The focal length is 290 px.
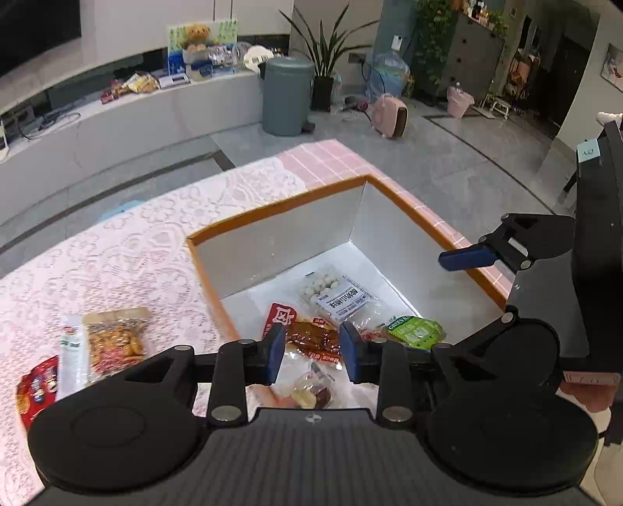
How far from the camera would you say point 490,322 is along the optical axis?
0.807ft

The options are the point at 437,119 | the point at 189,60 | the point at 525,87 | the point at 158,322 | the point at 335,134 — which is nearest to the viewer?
the point at 158,322

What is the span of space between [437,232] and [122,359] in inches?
13.32

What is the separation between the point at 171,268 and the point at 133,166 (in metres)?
1.147

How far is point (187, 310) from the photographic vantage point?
0.301 metres

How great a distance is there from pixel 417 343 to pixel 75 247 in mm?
476

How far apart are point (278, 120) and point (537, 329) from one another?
1.457 metres

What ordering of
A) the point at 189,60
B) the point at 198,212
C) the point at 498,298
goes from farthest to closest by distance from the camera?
the point at 189,60
the point at 198,212
the point at 498,298

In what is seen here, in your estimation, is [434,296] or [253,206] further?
[253,206]

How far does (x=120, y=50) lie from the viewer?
0.889 meters

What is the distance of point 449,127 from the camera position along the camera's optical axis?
1849mm

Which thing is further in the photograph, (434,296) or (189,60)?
(189,60)

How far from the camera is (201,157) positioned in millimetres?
1222

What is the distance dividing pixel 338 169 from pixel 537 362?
471 millimetres

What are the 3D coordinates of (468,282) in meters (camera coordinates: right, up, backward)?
(0.154, -0.022, -0.256)

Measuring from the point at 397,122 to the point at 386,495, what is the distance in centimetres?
163.6

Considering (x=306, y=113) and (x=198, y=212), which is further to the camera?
(x=306, y=113)

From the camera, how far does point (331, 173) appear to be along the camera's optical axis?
502mm

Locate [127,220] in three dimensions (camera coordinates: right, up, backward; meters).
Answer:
(-0.281, 0.061, -0.374)

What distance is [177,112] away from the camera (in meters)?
1.131

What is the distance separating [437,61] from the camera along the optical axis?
69.99 inches

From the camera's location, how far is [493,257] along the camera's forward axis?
17.5cm

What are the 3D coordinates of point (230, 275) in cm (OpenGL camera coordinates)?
(-8.4, -1.5, -29.1)
